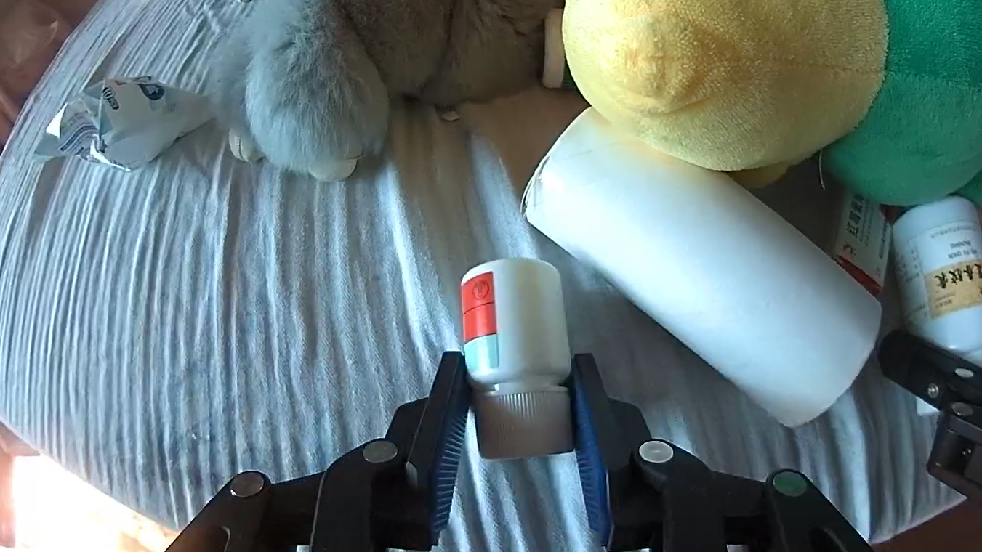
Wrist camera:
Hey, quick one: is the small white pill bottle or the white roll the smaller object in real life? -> the small white pill bottle
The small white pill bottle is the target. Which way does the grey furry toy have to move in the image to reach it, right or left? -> right
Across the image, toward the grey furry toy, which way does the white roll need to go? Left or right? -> left
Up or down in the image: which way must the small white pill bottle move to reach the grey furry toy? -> up
